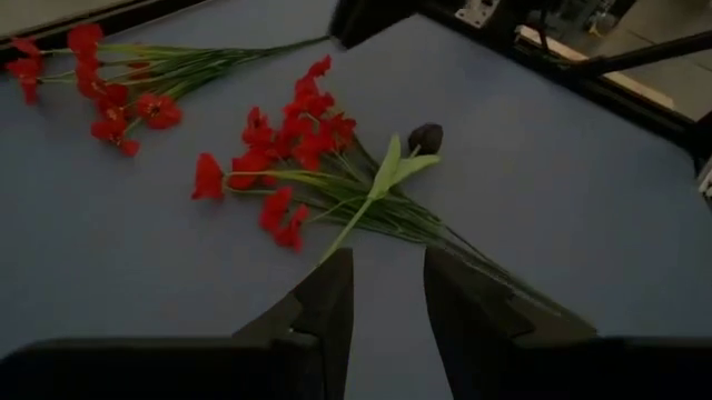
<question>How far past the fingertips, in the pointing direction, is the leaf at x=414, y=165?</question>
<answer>245 mm</answer>
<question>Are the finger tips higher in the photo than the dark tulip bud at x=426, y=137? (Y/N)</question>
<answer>N</answer>
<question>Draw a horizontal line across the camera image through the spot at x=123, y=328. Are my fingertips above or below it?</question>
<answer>above</answer>
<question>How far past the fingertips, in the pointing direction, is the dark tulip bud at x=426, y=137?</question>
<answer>281 mm</answer>
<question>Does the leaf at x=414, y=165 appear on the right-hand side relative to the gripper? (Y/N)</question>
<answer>Y</answer>
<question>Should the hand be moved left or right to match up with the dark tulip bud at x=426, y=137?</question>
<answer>right</answer>
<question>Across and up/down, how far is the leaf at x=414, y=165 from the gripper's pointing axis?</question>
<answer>right: 43 mm; down: 29 mm</answer>
